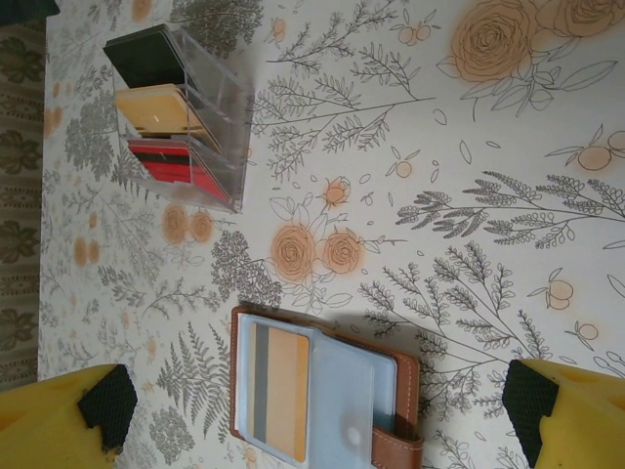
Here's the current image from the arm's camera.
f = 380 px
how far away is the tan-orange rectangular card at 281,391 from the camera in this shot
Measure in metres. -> It's roughly 0.261 metres from the lens.
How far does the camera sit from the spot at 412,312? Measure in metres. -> 0.217 metres, roughly.
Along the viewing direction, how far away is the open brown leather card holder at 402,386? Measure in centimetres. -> 19.8 centimetres or so.
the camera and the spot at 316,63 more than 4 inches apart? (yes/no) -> Yes
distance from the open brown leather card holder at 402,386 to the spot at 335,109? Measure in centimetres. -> Straight line: 17.1 centimetres.
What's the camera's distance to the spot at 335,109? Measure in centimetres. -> About 24.8 centimetres.
